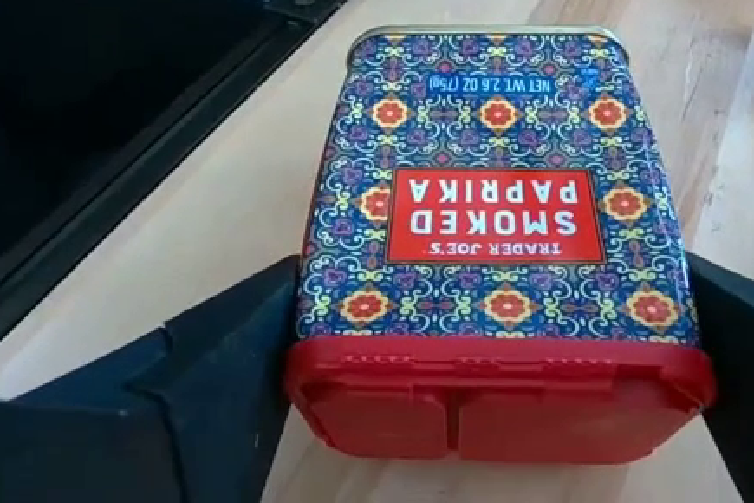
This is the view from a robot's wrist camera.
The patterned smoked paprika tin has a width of 0.063 m.
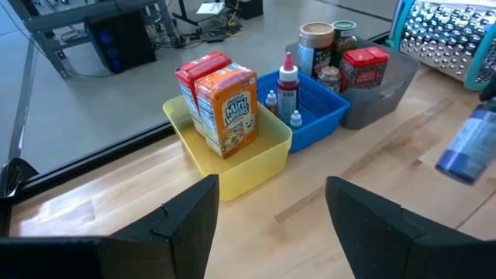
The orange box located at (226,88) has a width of 0.081 m.
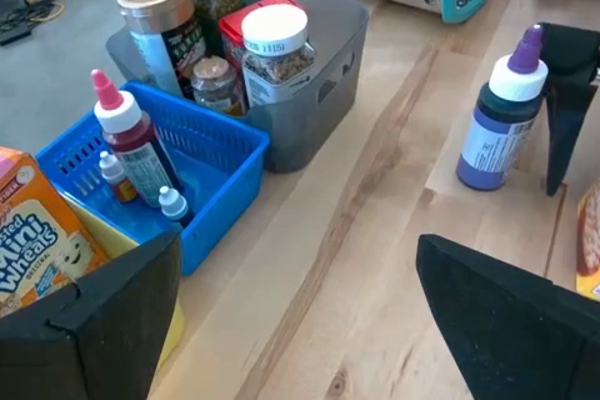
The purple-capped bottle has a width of 0.033 m.
